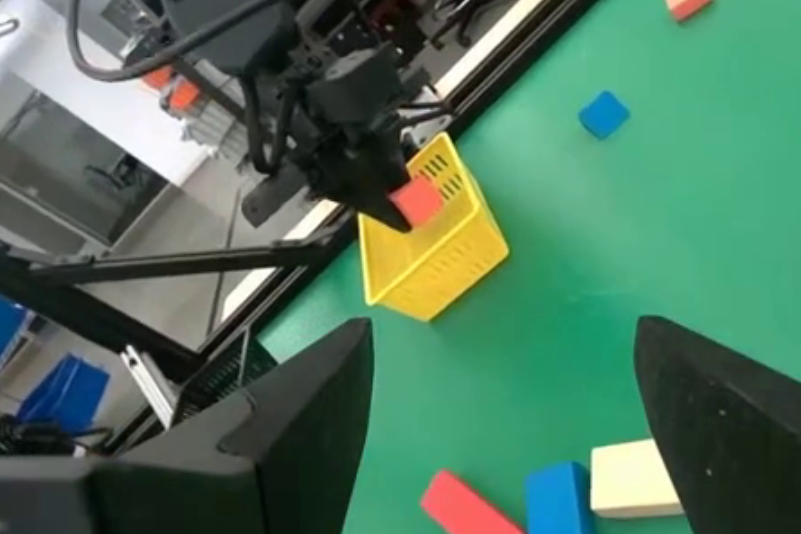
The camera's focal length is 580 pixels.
From the fingertips, how far forward (along the gripper axis) is the red block at <449, 491>?
Answer: about 0.164 m
Could you tell me how far to the left or right the red block at <449, 491> is from the fingers?
Answer: left: 0.009 m
Tell me whether the red block at <449, 491> is above or below the gripper axis in the wrist view, and how far.
Answer: down: 0.194 m
